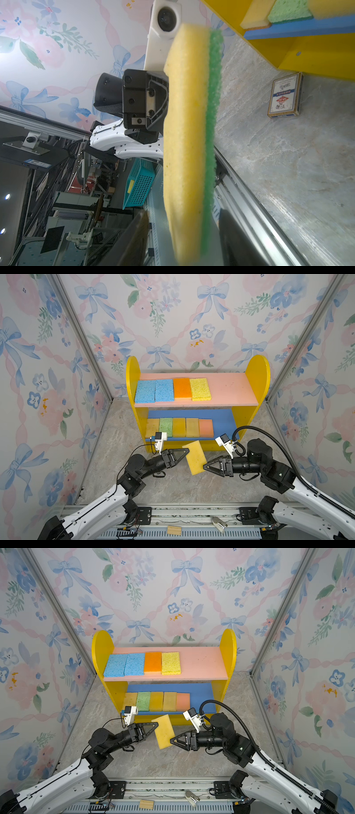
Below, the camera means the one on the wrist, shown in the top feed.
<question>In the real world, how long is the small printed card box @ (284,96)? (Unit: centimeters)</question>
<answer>It's about 9.2cm long.</answer>
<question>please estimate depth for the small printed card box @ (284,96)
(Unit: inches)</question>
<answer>Looks like 13.0in.</answer>
